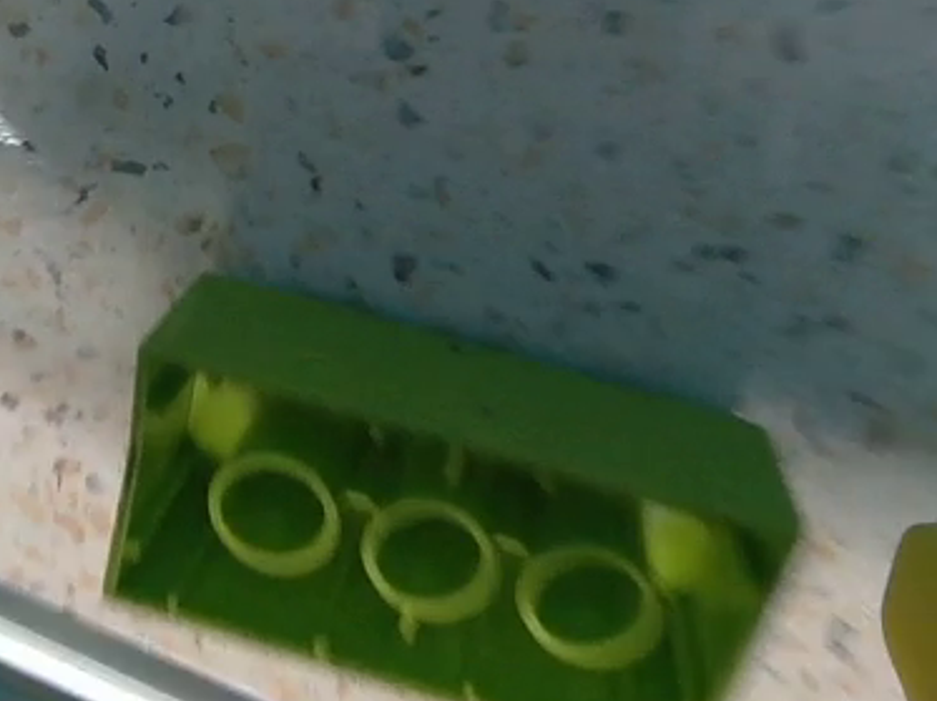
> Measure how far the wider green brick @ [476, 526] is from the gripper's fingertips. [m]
0.009 metres.
